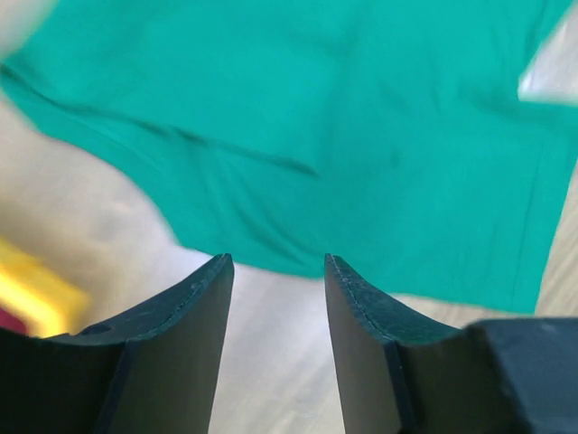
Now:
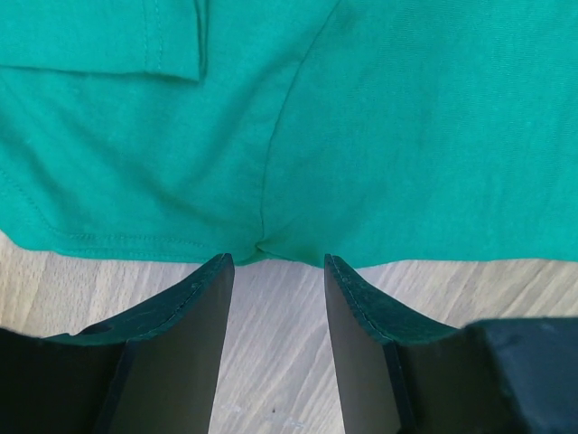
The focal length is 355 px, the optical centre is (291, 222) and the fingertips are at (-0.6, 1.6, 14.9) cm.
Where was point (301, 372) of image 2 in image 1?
[327, 371]
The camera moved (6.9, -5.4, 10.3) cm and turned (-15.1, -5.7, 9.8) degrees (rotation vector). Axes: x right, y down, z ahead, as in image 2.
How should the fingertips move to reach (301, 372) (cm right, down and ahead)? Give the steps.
Same point in image 1: (327, 371)
Lens distortion: small
Corrected for the turn = (327, 371) rotated by (15.1, 5.7, -9.8) degrees = (375, 261)
Disparity in y = 261 - 372 = -111 px
Pixels from centre = 261 - 222 = 39 px
Depth = (focal length × move down - pixels from centre × move ahead) / disparity = (355 × (-5.4) - 39 × 10.3) / (-111) = (-1917 - 401.7) / (-111) = -2318.7 / (-111) = 20.9 cm
Right of the camera = (x - centre x) × depth / focal length = (301 - 291) × 20.9 / 355 = 0.6 cm
Down from the camera = (y - centre y) × depth / focal length = (372 - 222) × 20.9 / 355 = 8.8 cm
Offset = (right, down, depth) - fingertips = (0.6, 8.8, 20.9) - (-0.6, 1.6, 14.9) = (1.2, 7.2, 6.0) cm
Between the fingers? no
